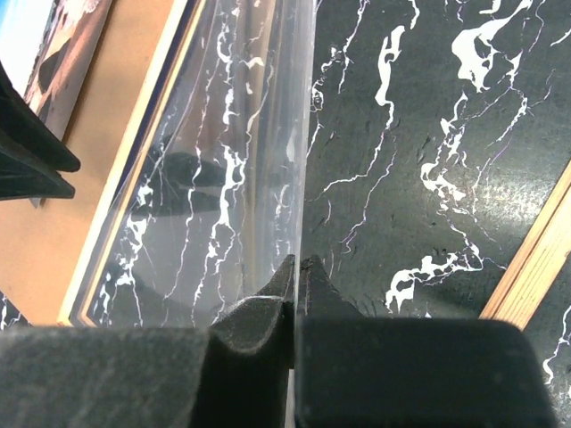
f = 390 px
Query: 20 centimeters — is pixel x=252, y=197 closer than that to the camera? Return a boolean.
Result: false
Query: Is pixel x=36, y=81 or is pixel x=397, y=315 the farther one from the camera?
Result: pixel x=36, y=81
Query: I need to know which is nearer the camera, pixel x=246, y=230 or pixel x=442, y=239.
Result: pixel x=442, y=239
Query: Let me know the depth of pixel x=516, y=154.
Result: 20.6 centimeters
Query: Could you estimate how far pixel x=95, y=25 is from the camera?
Result: 40.8 centimeters
Query: From pixel x=36, y=81, how far is pixel x=246, y=230?
Result: 33.7 centimeters
Query: Kindly provide the distance between pixel x=95, y=25 and pixel x=397, y=315.
Result: 40.2 centimeters
Query: Kindly provide the distance between pixel x=442, y=239 and pixel x=252, y=197.
Result: 14.4 centimeters
